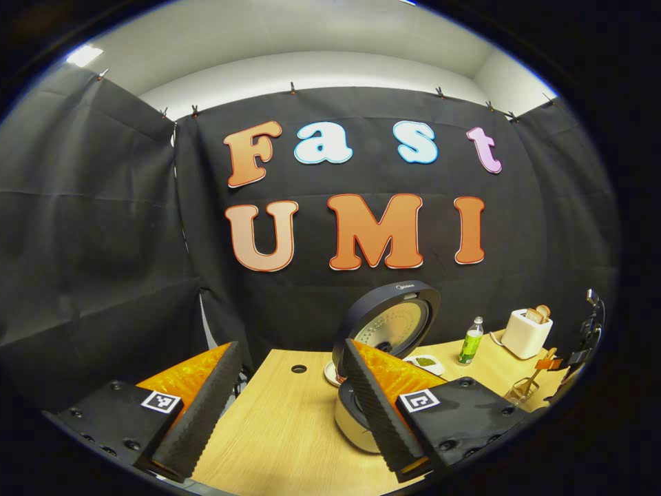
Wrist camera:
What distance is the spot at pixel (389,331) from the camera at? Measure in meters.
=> Maybe 0.402 meters.
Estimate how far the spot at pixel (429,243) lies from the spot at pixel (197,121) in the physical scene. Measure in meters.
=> Close to 1.296 meters.
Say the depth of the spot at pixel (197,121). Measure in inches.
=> Approximately 32.8 inches.
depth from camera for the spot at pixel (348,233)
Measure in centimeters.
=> It's 80.9 centimeters away.
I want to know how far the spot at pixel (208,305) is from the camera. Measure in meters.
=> Close to 0.909 meters.
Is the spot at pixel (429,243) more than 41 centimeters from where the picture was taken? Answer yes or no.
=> yes
